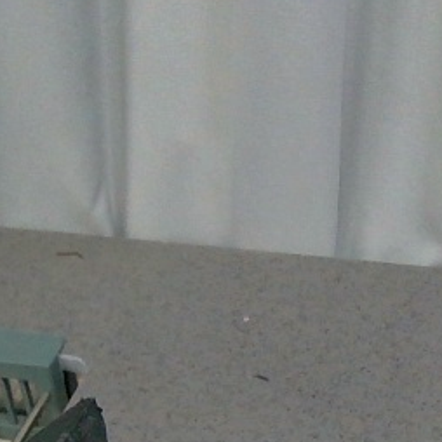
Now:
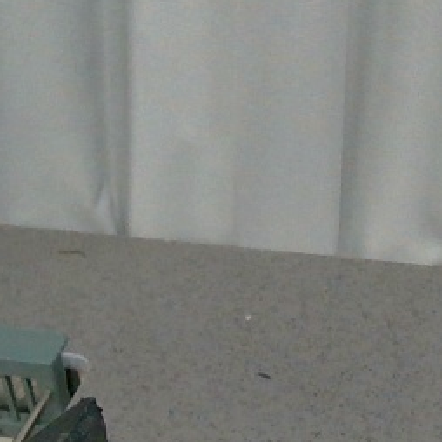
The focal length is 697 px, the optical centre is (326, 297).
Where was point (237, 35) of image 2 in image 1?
[235, 37]
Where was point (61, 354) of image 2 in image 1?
[59, 356]
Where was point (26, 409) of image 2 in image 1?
[24, 412]
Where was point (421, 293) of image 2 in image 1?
[420, 294]
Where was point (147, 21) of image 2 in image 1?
[144, 23]
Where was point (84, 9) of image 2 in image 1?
[81, 11]
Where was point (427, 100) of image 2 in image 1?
[425, 101]
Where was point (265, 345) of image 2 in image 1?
[263, 347]
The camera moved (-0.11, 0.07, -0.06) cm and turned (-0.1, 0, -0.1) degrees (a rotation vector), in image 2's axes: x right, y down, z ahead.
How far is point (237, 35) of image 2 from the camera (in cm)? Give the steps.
Same point in image 1: (235, 37)
Lens distortion: small
Corrected for the turn = (235, 37) rotated by (0.1, 0, 0.1) degrees = (235, 35)
Shift in x = 235 − 237 = -2 px, too small to triangulate
Depth by eye ≈ 55.5 cm
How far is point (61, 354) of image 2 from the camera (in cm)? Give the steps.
Same point in image 1: (59, 356)
Lens distortion: small
Corrected for the turn = (59, 356) rotated by (0.1, 0, 0.1) degrees = (59, 354)
Shift in x = 59 − 61 = -2 px, too small to triangulate
Depth by eye ≈ 49.1 cm
